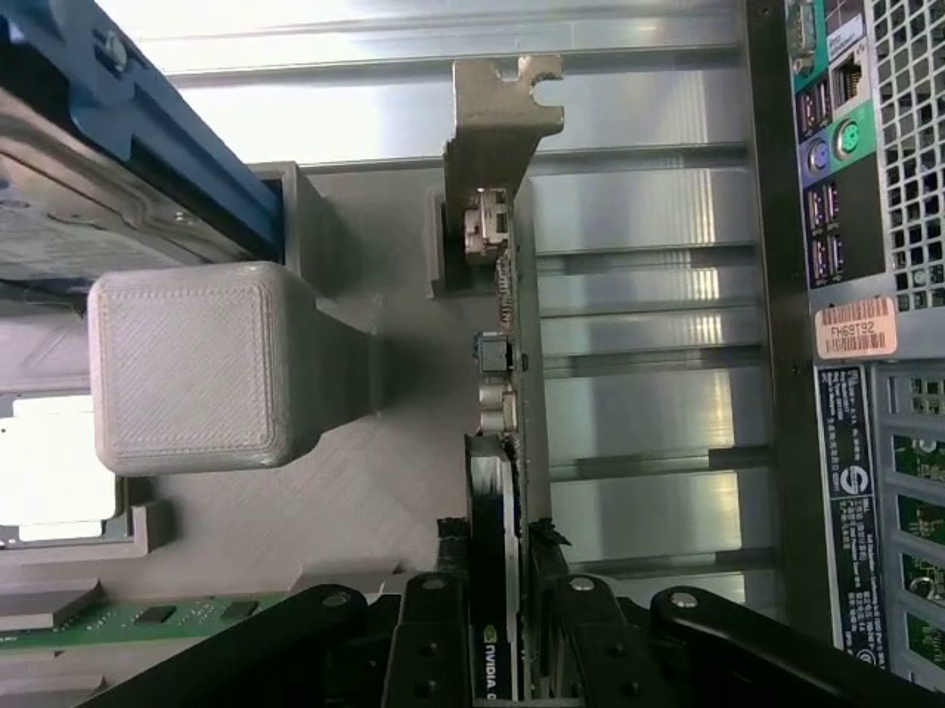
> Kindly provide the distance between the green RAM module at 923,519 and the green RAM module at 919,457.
2.1cm
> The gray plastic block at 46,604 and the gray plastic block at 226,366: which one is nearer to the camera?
the gray plastic block at 226,366
